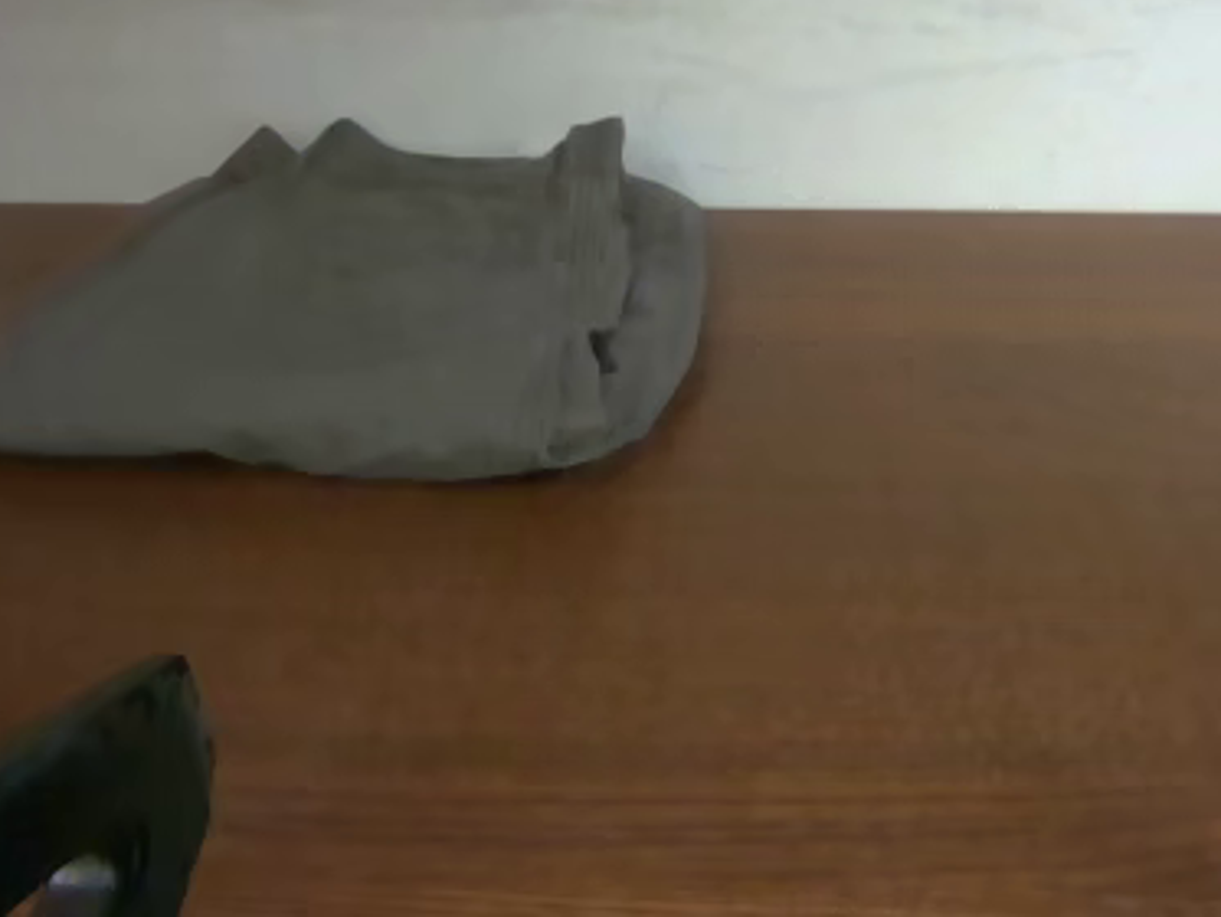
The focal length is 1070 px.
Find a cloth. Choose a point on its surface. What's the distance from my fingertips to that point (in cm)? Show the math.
Where the fingertips would meet: at (721, 705), depth ≈ 9.5 cm
Cloth: at (374, 312), depth ≈ 47.0 cm
Forward = object depth − fingertip depth = 47.0 − 9.5 = 37.5 cm
Right of the fingertips ≈ -15.7 cm
Down from the fingertips ≈ -4.1 cm
Distance = √(forward² + right² + down²) = √(37.5² + (-15.7)² + (-4.1)²) = 40.9 cm
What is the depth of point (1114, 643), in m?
0.330
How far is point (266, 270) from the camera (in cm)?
50.8
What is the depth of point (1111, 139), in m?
0.605
